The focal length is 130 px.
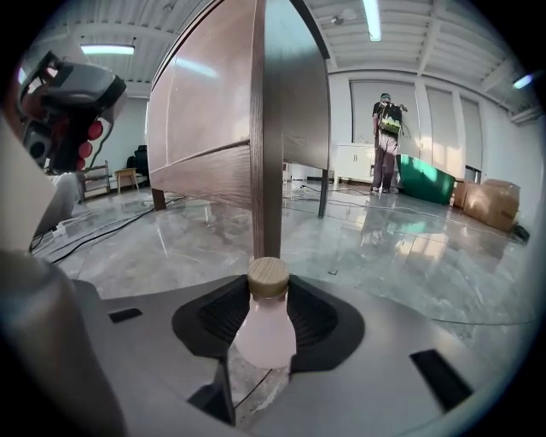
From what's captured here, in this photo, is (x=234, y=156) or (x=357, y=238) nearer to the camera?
(x=234, y=156)

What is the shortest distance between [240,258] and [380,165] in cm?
227.6

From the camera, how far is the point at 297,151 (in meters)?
0.21

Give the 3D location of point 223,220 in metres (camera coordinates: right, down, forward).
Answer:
(-0.185, 0.021, 0.471)

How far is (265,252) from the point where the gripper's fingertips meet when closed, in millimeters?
60

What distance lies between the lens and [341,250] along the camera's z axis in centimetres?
29.5

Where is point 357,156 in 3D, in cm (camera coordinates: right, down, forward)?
(157.5, -107.1, 196.8)

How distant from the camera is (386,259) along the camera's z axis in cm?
24.3

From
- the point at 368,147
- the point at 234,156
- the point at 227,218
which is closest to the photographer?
the point at 234,156

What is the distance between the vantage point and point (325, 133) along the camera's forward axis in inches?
13.74

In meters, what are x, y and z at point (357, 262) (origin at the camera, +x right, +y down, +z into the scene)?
(0.193, 0.106, 0.246)

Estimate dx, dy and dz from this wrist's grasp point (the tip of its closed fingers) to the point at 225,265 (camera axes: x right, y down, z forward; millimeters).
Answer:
(-88, 50, 140)

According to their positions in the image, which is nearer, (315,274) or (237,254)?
(315,274)

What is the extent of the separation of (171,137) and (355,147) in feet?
8.75

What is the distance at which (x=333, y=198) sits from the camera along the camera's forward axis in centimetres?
94.4

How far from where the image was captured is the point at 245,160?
141mm

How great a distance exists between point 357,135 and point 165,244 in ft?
11.51

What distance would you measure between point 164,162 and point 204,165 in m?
0.31

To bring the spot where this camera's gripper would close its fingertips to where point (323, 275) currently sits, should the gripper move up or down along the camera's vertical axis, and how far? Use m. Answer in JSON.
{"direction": "down", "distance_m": 0.062}

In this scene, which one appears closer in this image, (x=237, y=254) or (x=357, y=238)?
(x=237, y=254)

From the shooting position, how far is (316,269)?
0.781 ft

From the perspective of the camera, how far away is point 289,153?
0.19m

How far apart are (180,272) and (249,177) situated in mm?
234

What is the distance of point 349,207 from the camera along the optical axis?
0.69 m

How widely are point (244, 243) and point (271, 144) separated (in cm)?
25.7

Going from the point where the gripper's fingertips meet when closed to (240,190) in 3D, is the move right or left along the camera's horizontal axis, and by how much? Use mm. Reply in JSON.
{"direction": "left", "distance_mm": 33}

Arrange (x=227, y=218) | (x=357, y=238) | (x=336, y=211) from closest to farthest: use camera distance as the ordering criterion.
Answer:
(x=357, y=238), (x=227, y=218), (x=336, y=211)
